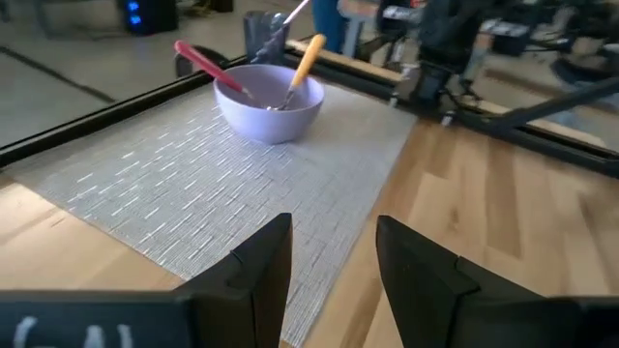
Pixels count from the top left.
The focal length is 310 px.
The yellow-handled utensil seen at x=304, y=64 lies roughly 41.0 cm from the fingertips.
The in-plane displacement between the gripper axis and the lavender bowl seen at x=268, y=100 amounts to 8.1 cm to the left and 0.3 cm up.
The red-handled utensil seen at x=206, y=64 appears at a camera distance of 40.4 cm.
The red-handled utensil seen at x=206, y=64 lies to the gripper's left.
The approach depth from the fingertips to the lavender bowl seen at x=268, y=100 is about 41.3 cm.
